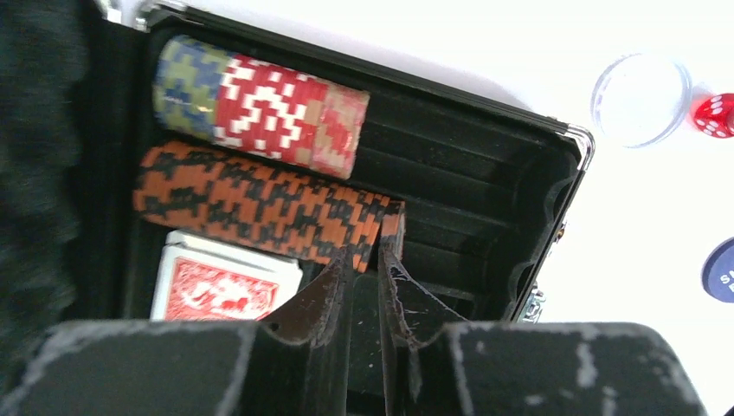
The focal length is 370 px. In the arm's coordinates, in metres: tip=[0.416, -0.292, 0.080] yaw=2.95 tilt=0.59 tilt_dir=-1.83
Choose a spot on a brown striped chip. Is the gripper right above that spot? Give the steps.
Brown striped chip: pixel (209, 192)
Spot straight below the gripper: (363, 235)
Gap right in the picture ≈ -0.065 m
Gap up in the picture ≈ 0.022 m
Picture right, in the arm's axes = (cos(yaw), sin(yaw)) = (cos(2.95), sin(2.95)) = (-0.982, 0.190)
Picture up, in the arm's axes = (-sin(yaw), cos(yaw)) = (-0.190, -0.982)
Move = gap right × picture right + gap up × picture up = -0.065 × (-0.982, 0.190) + 0.022 × (-0.190, -0.982) = (0.060, -0.034) m
Target = tip + move = (0.416, -0.292) + (0.060, -0.034) = (0.476, -0.326) m
Length of the move = √(0.060² + (-0.034)²) = 0.069 m
Lined up (within 0.02 m)? 0.069 ≥ 0.02, so no
